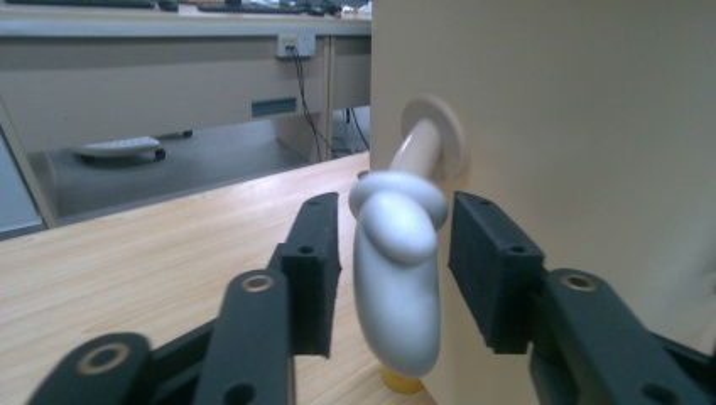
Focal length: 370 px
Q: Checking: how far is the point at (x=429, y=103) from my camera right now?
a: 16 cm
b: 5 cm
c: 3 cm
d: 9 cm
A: a
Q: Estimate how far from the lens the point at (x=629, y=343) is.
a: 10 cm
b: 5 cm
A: b
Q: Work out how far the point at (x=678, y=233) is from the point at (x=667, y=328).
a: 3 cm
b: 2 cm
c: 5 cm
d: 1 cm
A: a
